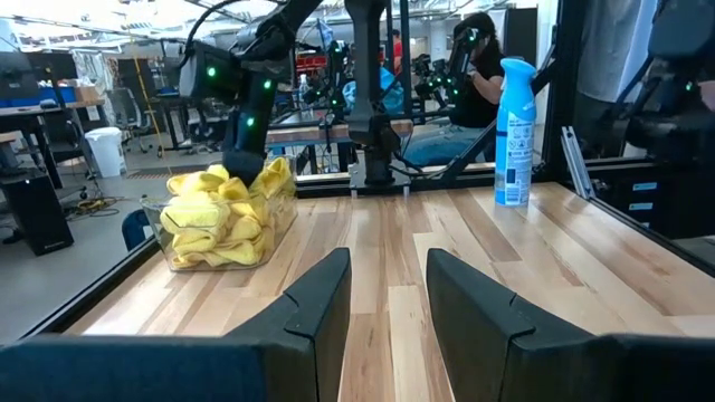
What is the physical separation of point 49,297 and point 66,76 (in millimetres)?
2641

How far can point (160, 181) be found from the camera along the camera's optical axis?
4.04 meters

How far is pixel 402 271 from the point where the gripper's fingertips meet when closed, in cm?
36.6

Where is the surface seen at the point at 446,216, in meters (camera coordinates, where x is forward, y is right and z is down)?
(0.623, 0.148, 0.019)

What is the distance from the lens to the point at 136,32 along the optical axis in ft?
12.77

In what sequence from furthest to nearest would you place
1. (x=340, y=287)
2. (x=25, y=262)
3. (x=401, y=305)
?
(x=25, y=262), (x=401, y=305), (x=340, y=287)

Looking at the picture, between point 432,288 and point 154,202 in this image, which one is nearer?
point 432,288

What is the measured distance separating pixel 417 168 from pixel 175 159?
4221 mm

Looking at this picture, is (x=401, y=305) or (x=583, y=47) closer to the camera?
(x=401, y=305)

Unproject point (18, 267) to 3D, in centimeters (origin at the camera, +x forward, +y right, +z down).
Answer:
(252.7, -240.9, 44.1)

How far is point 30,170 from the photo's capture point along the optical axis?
2914 millimetres

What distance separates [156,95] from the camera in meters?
4.16

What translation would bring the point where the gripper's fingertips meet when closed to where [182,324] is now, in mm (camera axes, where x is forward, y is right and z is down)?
(291, -208, 114)

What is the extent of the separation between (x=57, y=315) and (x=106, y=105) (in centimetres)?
455.8

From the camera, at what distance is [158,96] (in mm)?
4167

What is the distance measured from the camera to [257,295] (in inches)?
17.46

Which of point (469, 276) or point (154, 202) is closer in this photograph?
point (469, 276)

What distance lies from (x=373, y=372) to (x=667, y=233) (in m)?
0.79

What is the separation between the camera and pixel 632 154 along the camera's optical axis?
2.501 feet

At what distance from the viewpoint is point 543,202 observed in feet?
2.10

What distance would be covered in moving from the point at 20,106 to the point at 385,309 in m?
4.37

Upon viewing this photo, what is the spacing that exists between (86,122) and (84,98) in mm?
277

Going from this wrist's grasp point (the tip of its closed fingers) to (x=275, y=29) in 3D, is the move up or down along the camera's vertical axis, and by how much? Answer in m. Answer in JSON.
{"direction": "up", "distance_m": 0.268}

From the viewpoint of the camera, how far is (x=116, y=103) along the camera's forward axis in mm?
4040

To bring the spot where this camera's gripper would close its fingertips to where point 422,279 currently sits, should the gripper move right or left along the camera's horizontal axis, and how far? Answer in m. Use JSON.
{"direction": "right", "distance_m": 0.067}

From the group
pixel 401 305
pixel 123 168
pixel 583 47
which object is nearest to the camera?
pixel 401 305

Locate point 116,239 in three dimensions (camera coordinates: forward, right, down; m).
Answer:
(2.868, -1.946, 0.277)
